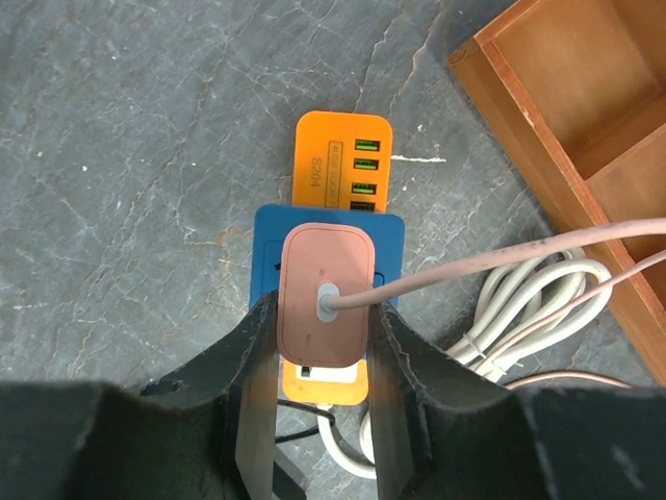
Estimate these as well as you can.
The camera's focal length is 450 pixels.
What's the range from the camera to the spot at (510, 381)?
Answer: Approx. 0.287 m.
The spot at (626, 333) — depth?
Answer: Approx. 0.280 m.
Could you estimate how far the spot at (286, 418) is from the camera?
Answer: Approx. 0.288 m.
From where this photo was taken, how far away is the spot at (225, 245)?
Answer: Approx. 0.266 m.
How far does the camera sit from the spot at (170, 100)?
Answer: Approx. 0.249 m.
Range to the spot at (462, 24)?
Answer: Approx. 0.245 m.
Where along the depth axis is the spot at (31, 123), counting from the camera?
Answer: Approx. 0.250 m.
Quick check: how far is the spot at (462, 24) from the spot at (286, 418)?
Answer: Approx. 0.256 m.
